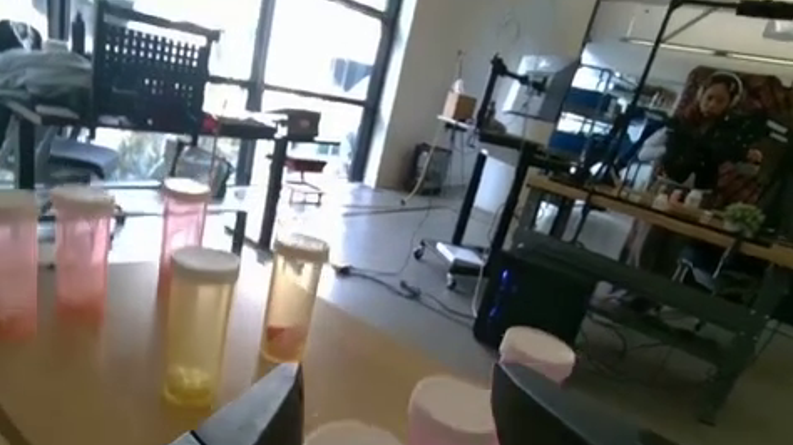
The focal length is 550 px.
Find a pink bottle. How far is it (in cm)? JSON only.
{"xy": [4, 211], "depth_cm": 21.6}
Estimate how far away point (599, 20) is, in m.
4.818
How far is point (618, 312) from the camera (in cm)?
292.2
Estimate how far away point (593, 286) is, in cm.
250.8
